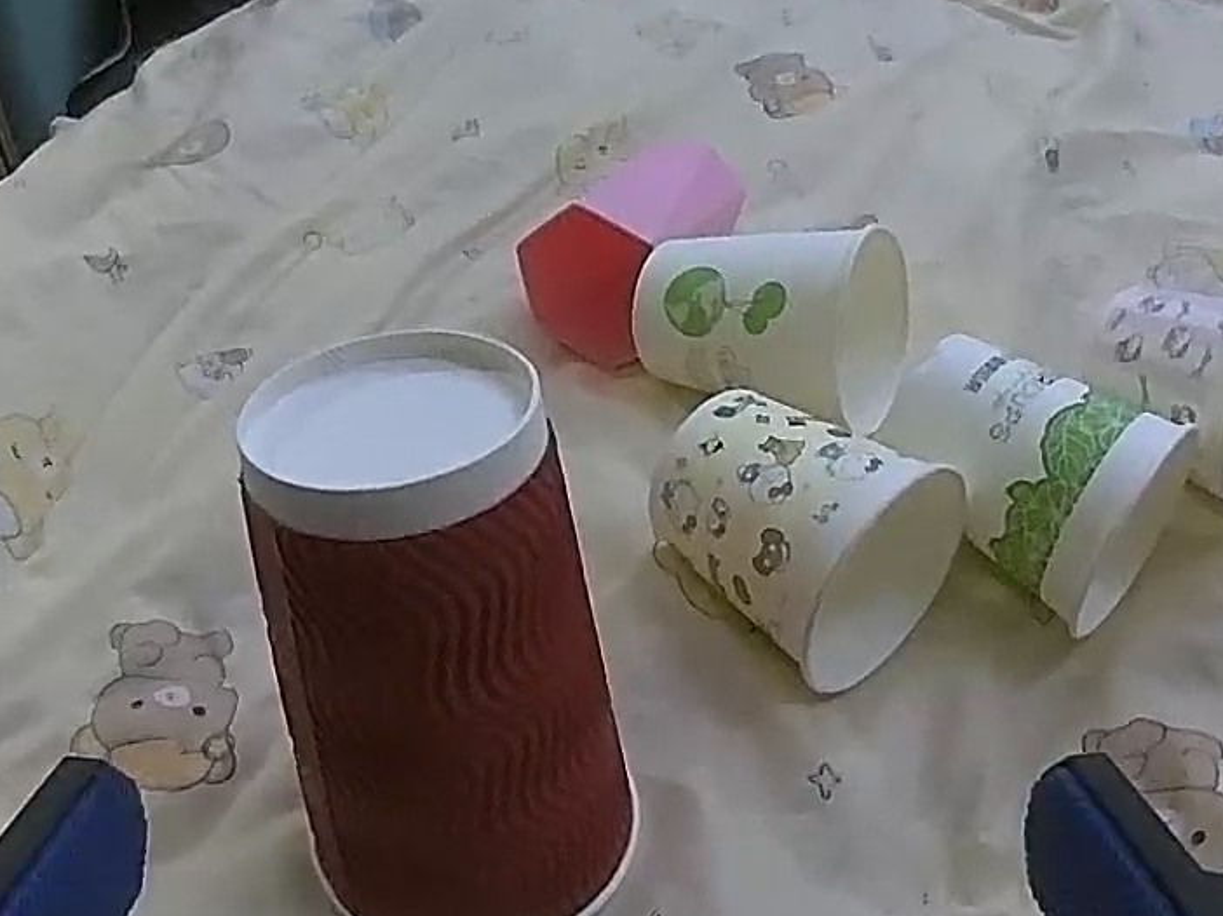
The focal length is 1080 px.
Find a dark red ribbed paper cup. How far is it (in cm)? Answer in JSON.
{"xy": [441, 681], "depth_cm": 19.4}
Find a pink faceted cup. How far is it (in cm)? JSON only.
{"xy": [621, 246], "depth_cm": 37.9}
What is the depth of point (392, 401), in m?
0.20
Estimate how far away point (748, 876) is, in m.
0.24
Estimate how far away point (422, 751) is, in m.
0.20
